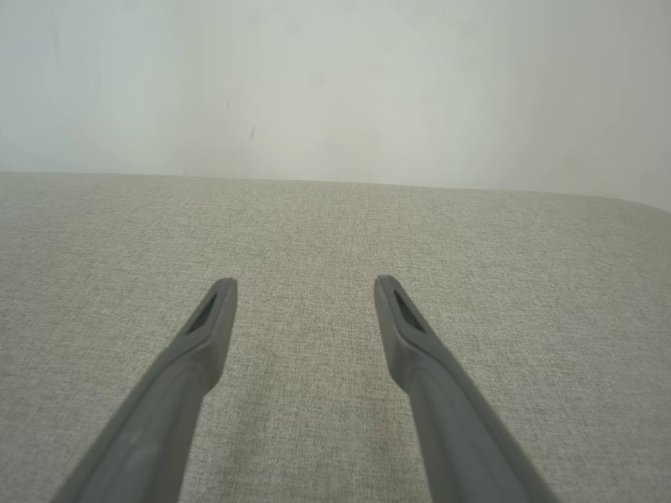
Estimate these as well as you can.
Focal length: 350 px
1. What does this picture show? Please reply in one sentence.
Two grey gripper fingers reach out over an empty, greyish-beige surface with a fabric-like texture, with a pale wall behind it.
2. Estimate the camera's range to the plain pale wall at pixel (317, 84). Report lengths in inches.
18.2 inches
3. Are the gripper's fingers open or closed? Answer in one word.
Open
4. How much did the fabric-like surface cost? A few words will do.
Can't tell from the photo.
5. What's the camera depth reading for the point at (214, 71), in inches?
18.0 inches
